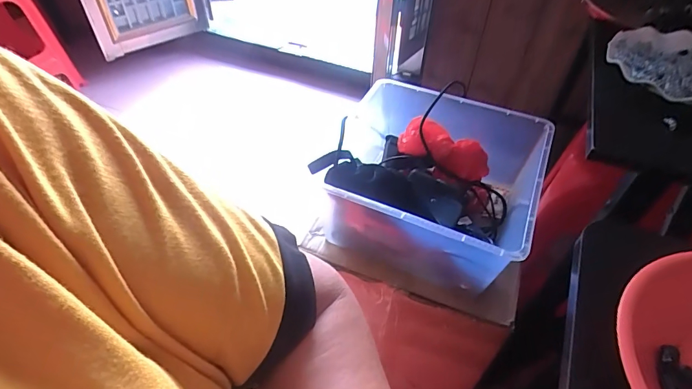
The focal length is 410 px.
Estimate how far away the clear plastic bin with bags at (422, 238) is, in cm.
65.4
